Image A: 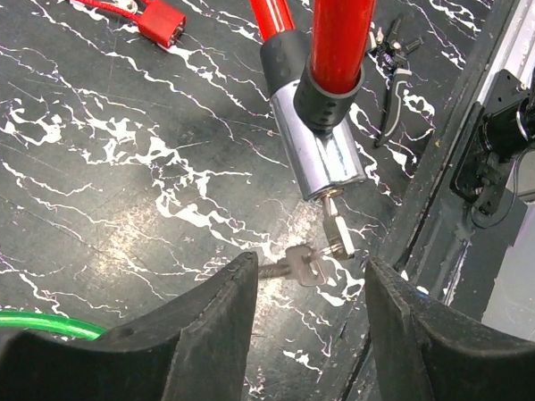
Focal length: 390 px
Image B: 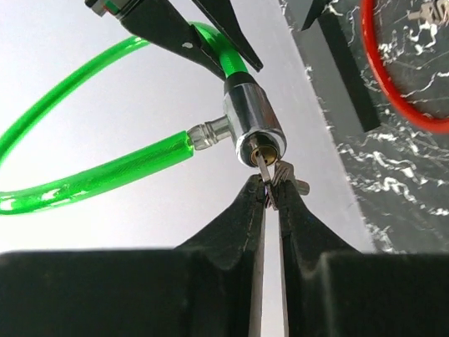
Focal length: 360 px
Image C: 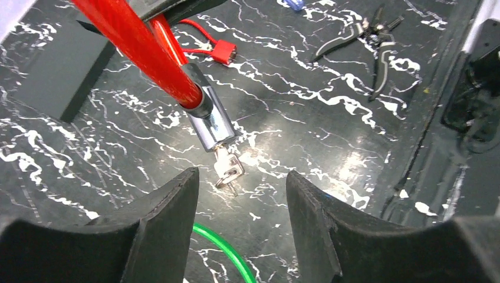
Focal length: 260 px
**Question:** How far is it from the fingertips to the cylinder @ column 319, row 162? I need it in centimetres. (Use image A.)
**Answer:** About 4.0 cm from the cylinder @ column 319, row 162.

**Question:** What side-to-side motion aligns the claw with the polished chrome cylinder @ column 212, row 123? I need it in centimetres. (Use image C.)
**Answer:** My estimate is 1.8 cm to the left.

